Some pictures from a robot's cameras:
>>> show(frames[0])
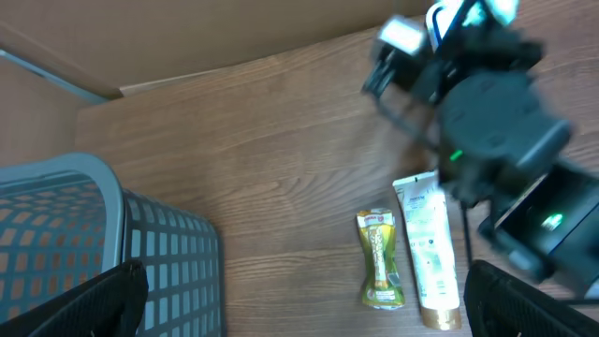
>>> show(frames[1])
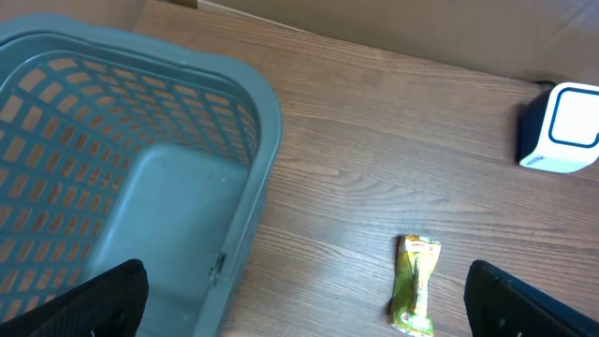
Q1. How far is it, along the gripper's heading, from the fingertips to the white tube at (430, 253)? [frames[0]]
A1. Estimated 0.249 meters.

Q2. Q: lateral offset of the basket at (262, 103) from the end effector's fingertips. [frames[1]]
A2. 0.031 meters left.

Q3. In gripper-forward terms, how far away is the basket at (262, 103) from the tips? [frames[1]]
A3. About 0.177 meters along the axis.

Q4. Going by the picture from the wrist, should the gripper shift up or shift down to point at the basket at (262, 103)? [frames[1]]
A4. Looks like up.

